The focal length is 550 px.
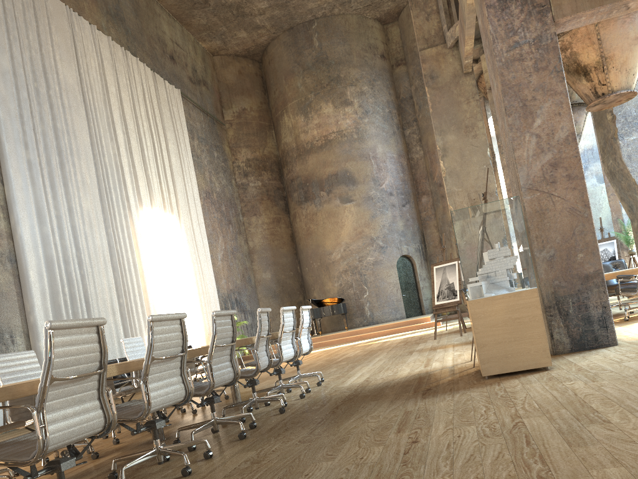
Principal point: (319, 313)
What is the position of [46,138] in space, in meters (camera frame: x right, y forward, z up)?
(-5.26, 10.56, 3.37)

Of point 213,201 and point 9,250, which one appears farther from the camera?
point 213,201

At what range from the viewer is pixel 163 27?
17143mm

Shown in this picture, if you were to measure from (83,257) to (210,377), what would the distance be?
7907 mm

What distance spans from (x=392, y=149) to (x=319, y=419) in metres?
17.4

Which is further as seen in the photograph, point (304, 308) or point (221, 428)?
point (304, 308)

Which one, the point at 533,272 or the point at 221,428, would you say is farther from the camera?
the point at 533,272

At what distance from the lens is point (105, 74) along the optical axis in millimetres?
13042

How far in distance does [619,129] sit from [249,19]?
43.4 ft

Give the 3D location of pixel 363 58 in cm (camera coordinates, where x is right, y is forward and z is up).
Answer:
(162, 1994, 929)

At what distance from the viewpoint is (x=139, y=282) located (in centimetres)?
1272

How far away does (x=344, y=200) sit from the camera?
19674 mm

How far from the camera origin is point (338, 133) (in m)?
19.7

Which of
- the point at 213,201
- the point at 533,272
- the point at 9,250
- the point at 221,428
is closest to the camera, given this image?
the point at 221,428

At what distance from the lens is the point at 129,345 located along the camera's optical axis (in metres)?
6.41

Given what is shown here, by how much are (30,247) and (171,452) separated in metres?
7.71

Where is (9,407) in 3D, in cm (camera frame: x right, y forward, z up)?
(-140, 247, -42)

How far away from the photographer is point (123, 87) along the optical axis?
1376cm

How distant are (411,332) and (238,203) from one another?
8.91 m

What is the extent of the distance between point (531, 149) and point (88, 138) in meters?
9.79

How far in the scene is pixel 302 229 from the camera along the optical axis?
2087 centimetres

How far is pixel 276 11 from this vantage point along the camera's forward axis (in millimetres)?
18855

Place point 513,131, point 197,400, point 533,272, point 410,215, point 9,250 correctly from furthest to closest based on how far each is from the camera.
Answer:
1. point 533,272
2. point 410,215
3. point 9,250
4. point 197,400
5. point 513,131
